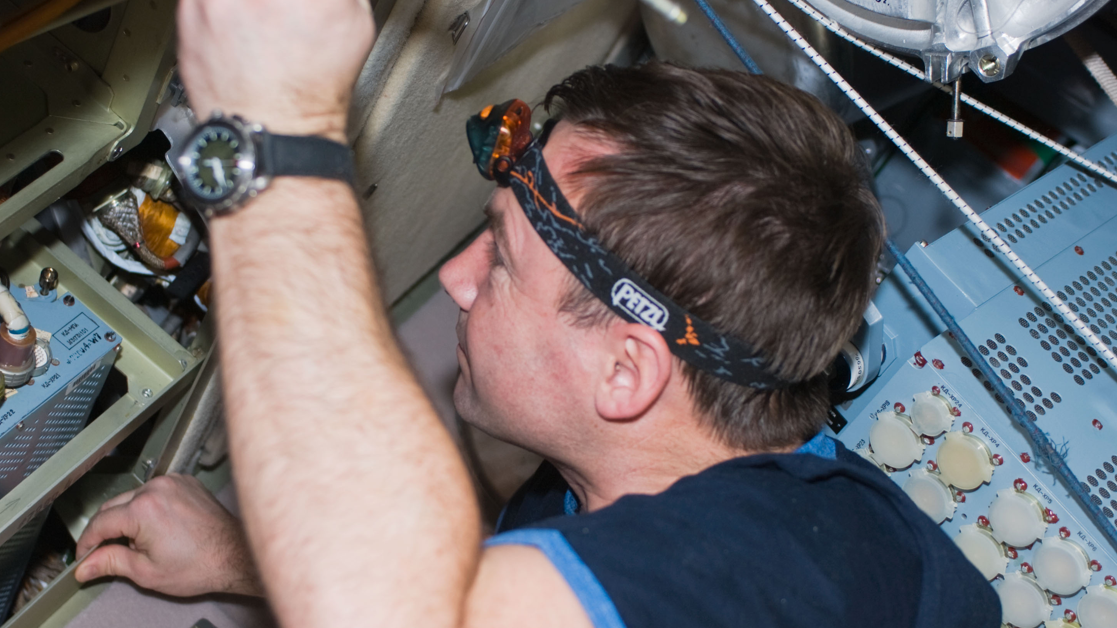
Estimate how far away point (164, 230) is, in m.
1.681
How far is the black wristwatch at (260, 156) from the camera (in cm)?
89.0
